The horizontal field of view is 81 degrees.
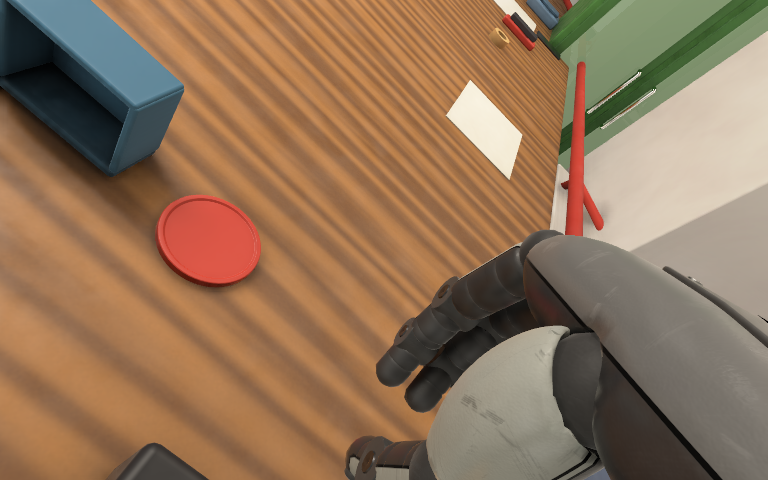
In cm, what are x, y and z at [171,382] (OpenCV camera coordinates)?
(-17.8, 11.9, 37.3)

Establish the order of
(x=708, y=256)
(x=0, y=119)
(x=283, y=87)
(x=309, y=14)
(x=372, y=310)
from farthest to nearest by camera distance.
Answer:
1. (x=708, y=256)
2. (x=309, y=14)
3. (x=283, y=87)
4. (x=372, y=310)
5. (x=0, y=119)

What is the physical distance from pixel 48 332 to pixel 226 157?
0.264 metres

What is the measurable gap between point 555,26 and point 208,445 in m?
2.424

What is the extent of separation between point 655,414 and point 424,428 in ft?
1.619

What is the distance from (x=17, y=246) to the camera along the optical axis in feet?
1.162

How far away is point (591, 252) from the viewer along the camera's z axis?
0.300 feet

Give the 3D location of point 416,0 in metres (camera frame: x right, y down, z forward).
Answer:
(0.088, -0.649, 1.211)

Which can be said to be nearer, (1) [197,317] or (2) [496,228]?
(1) [197,317]

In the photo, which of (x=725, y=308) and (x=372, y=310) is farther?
(x=372, y=310)

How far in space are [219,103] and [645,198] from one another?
104.8cm

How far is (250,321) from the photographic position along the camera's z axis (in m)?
0.444

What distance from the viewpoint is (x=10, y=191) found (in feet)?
1.217

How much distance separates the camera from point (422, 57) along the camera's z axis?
1041 millimetres

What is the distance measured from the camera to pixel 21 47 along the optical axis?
0.396 meters

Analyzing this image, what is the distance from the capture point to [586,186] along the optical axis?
57.10 inches

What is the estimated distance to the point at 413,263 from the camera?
2.115 ft

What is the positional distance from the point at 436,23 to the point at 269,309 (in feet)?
3.399

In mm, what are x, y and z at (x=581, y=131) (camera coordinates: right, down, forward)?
(601, -330, 1358)

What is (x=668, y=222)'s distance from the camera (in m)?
1.001

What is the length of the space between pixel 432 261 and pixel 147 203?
15.43 inches

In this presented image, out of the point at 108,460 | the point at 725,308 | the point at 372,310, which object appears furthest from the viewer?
the point at 372,310

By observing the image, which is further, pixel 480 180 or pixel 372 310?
pixel 480 180
